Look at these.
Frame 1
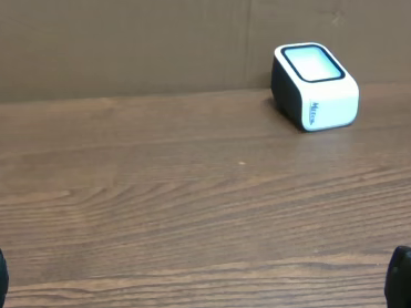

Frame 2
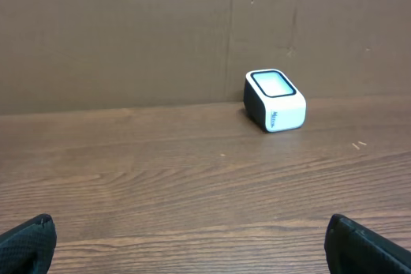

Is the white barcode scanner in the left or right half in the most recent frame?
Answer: right
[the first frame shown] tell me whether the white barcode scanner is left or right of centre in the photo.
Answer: right
